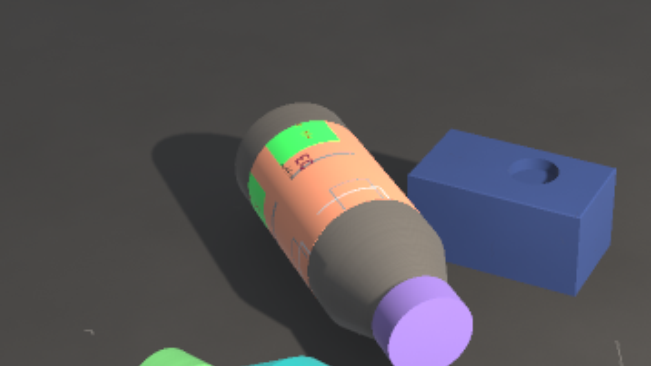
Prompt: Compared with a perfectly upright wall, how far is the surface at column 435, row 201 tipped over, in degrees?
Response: 0

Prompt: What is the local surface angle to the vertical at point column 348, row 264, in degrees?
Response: 37

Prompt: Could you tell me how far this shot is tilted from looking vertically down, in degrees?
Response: 58

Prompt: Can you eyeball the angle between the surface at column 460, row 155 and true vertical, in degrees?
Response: 90

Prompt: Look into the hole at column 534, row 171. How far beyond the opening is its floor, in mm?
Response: 5

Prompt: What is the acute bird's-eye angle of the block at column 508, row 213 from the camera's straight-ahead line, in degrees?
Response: 60

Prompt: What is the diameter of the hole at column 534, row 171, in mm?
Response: 18

